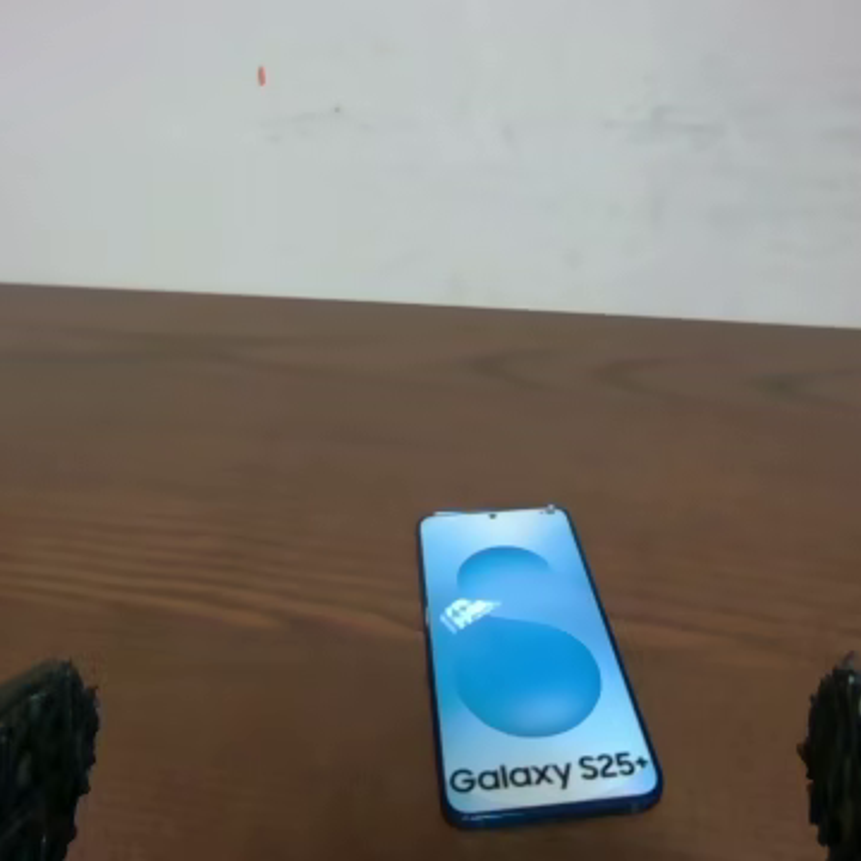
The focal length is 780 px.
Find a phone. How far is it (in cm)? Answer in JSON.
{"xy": [544, 752], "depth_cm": 27.1}
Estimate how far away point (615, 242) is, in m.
0.59
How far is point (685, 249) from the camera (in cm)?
58.4
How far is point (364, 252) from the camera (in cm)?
61.3
